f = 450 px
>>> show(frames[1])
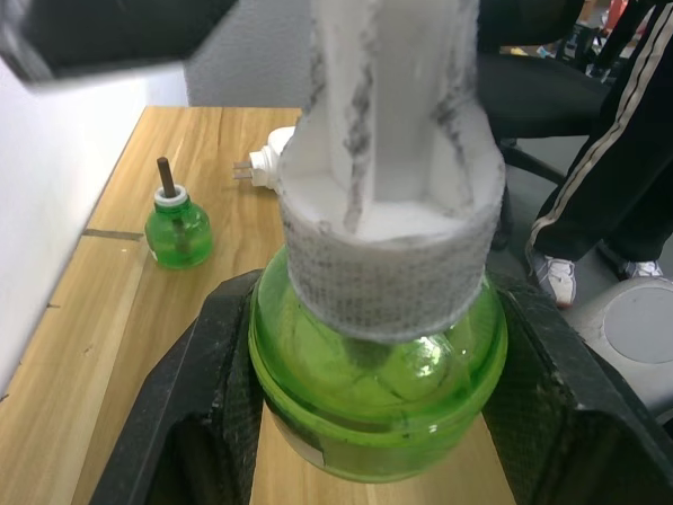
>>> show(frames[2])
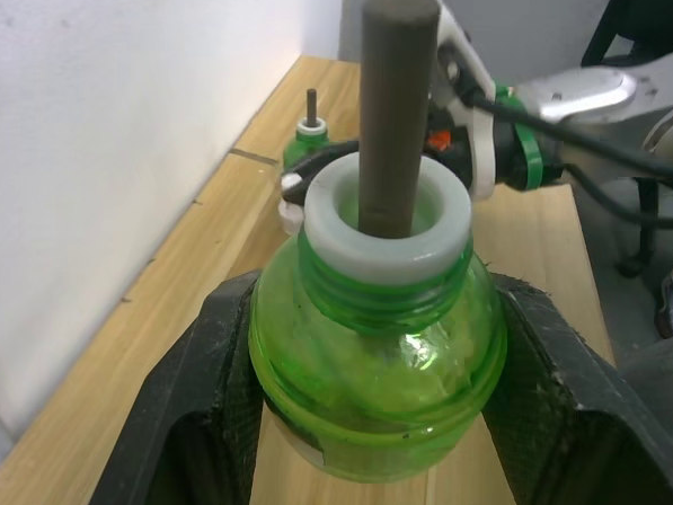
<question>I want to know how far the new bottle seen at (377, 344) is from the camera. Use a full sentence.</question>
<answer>The camera is separated from the new bottle seen at (377, 344) by 6.3 cm.</answer>
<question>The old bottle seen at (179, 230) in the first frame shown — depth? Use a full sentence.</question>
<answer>The distance between the lens and the old bottle seen at (179, 230) in the first frame shown is 30.2 cm.</answer>
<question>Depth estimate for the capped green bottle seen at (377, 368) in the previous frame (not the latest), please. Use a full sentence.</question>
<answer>The capped green bottle seen at (377, 368) in the previous frame (not the latest) is at a depth of 6.1 cm.</answer>
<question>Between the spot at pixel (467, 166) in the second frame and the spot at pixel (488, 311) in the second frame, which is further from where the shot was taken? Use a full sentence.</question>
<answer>Comparing the spot at pixel (467, 166) in the second frame and the spot at pixel (488, 311) in the second frame, the more distant object is the spot at pixel (467, 166) in the second frame.</answer>
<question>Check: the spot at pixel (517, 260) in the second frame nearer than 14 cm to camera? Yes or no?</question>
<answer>No</answer>
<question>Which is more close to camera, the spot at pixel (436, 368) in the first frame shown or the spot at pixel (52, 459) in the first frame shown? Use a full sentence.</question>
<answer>Of the spot at pixel (436, 368) in the first frame shown and the spot at pixel (52, 459) in the first frame shown, the shallower in depth is the spot at pixel (436, 368) in the first frame shown.</answer>
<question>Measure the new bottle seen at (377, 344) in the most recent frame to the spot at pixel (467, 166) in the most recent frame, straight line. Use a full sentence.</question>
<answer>In the real scene, the new bottle seen at (377, 344) in the most recent frame and the spot at pixel (467, 166) in the most recent frame are separated by 19.5 cm, point to point.</answer>
